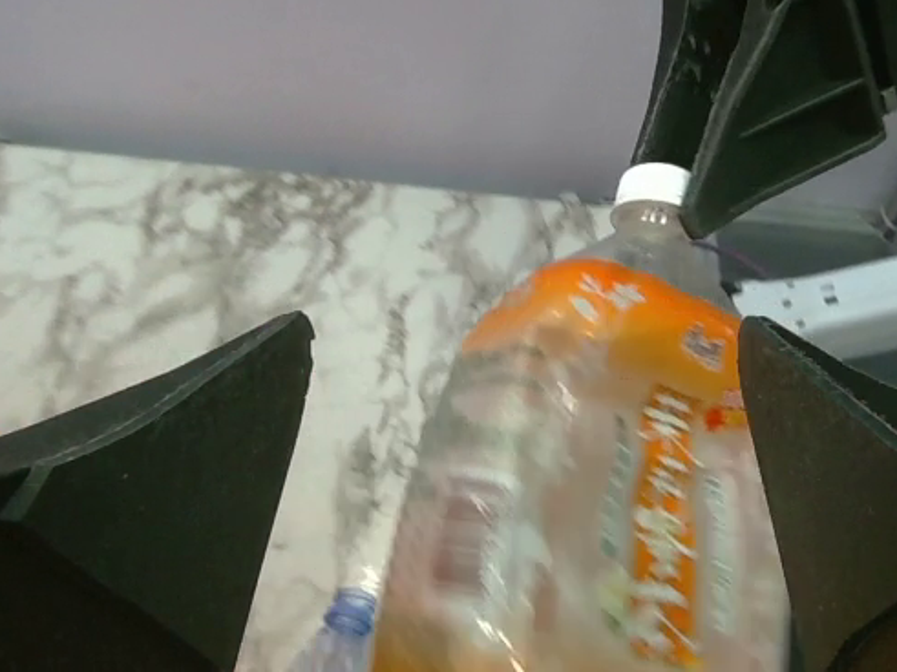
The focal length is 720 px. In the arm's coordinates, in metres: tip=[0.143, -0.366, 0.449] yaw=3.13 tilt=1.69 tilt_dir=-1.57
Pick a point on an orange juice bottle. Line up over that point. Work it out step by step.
Orange juice bottle: at (583, 530)
Spot straight below the gripper: (518, 425)
Gap right in the picture ≈ 0.016 m
Gap up in the picture ≈ -0.019 m
Picture right, in the arm's axes = (cos(yaw), sin(yaw)) = (cos(3.13), sin(3.13)) = (-1.000, 0.012)
Picture up, in the arm's axes = (-sin(yaw), cos(yaw)) = (-0.012, -1.000)
Move = gap right × picture right + gap up × picture up = 0.016 × (-1.000, 0.012) + (-0.019) × (-0.012, -1.000) = (-0.016, 0.019) m
Goal = tip + move = (0.143, -0.366) + (-0.016, 0.019) = (0.127, -0.347) m
Length of the move = √((-0.016)² + 0.019²) = 0.025 m
Lined up to begin with (within 0.02 m)? 0.025 ≥ 0.02, so no
